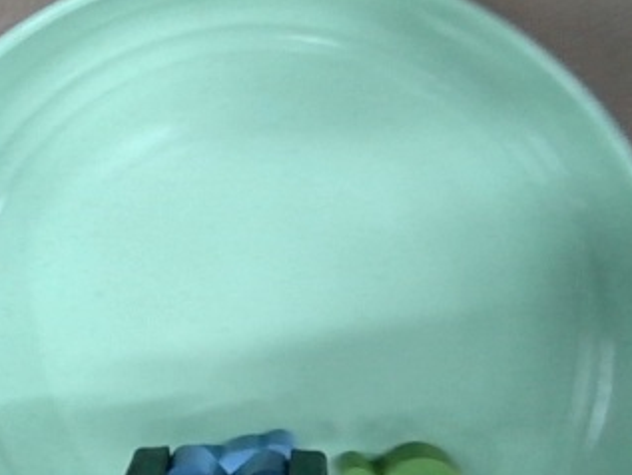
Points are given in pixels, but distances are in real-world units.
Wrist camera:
line length pixel column 327, row 28 to pixel column 34, row 346: 4.4 in.
pixel column 284, row 20 depth (from camera): 7.0 in.
depth to pixel column 327, row 28: 7.1 in.
pixel column 284, row 20–pixel column 631, row 12 distance: 3.4 in.
pixel column 256, row 124 camera range: 7.5 in.
line length pixel column 256, row 124 to pixel column 475, row 180: 2.2 in.
